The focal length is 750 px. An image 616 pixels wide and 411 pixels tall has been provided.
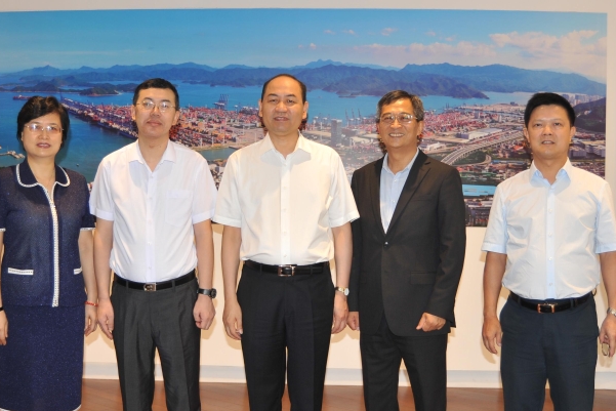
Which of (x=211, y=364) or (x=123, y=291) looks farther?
(x=211, y=364)

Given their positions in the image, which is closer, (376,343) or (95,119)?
(376,343)

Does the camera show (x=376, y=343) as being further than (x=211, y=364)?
No

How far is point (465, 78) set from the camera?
612 centimetres

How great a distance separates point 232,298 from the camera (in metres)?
3.29

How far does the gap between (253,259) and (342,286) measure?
0.42 m

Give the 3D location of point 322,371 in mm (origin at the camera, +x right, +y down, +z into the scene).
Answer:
(63, 740, 3328)

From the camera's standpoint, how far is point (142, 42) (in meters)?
6.12

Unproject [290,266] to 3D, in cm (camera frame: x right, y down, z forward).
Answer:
(-8, 27, 322)

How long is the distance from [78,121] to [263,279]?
11.4 ft

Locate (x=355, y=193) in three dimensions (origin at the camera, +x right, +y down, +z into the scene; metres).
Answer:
(0.22, -0.05, 3.46)

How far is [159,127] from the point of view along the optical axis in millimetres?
3262

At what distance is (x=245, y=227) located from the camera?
131 inches

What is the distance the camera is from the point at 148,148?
3309 millimetres

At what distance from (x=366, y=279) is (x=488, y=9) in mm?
3542

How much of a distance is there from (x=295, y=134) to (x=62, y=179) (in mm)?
1049

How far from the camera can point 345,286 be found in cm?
339

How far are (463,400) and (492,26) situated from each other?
2.94m

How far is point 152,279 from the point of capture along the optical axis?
325 cm

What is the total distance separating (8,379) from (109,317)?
0.49 m

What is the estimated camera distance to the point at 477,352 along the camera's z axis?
600cm
